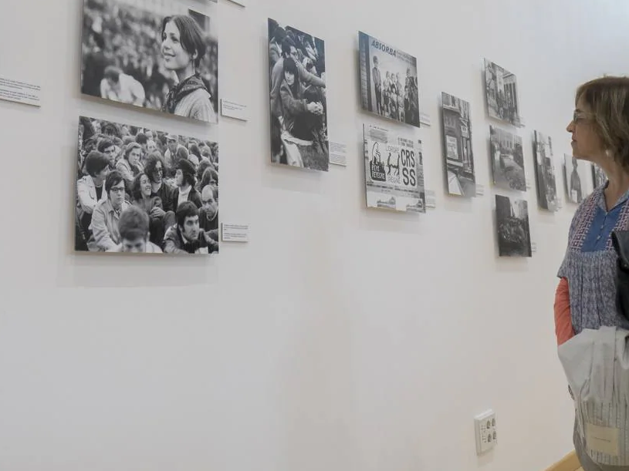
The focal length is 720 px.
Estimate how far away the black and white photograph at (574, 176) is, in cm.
546.9
